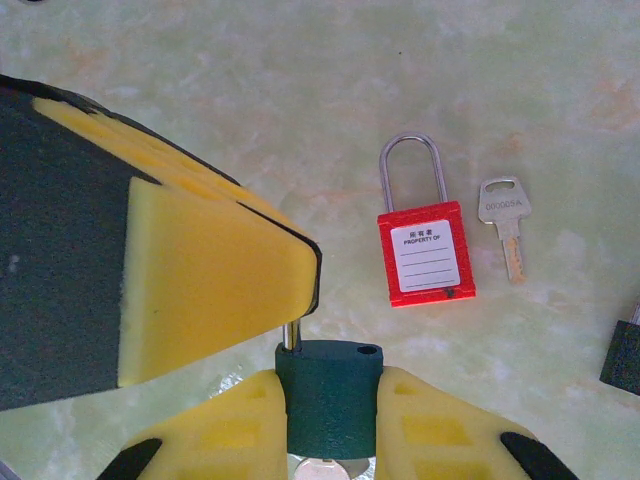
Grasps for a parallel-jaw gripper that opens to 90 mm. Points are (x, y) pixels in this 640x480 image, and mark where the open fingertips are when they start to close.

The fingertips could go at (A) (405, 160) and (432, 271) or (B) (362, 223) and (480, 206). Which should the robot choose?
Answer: B

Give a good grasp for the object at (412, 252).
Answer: [[366, 266], [489, 245]]

